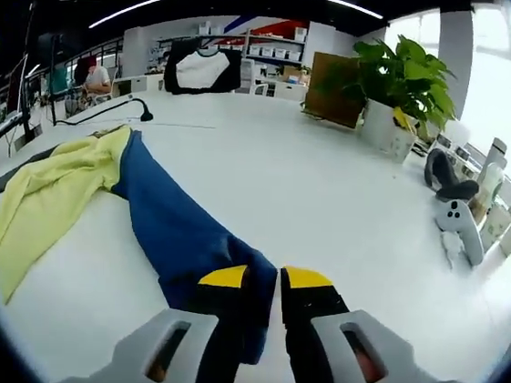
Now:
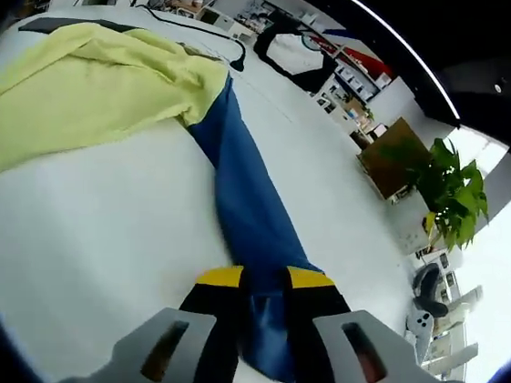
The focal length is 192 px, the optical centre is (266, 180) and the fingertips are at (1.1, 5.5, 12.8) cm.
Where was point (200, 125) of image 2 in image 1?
[119, 183]
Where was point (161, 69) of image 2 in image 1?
[83, 164]
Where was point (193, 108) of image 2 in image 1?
[107, 176]
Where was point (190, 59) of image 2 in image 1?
[99, 142]
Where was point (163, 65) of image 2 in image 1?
[81, 160]
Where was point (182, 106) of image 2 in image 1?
[97, 181]
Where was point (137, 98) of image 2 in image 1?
[73, 194]
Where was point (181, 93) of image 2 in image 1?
[99, 171]
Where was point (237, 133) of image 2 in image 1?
[142, 172]
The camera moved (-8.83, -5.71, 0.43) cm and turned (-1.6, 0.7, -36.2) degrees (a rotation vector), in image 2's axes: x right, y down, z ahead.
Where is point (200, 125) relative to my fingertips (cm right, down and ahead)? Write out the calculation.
In image 1: (119, 183)
Lens distortion: too large to triangulate
Depth by eye ~ 18.3 cm
Right of the camera ~ -6.7 cm
Down from the camera ~ -5.6 cm
Offset = (right, down, depth) - fingertips = (-6.7, -5.6, 18.3) - (1.1, 5.5, 12.8) = (-7.8, -11.1, 5.5) cm
Between the fingers? no
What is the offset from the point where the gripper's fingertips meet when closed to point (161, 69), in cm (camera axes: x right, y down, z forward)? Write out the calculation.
In image 1: (83, 164)
Lens distortion: too large to triangulate
Depth by eye ~ 18.5 cm
Right of the camera ~ -13.1 cm
Down from the camera ~ -13.9 cm
Offset = (right, down, depth) - fingertips = (-13.1, -13.9, 18.5) - (1.1, 5.5, 12.8) = (-14.2, -19.4, 5.7) cm
Between the fingers? no
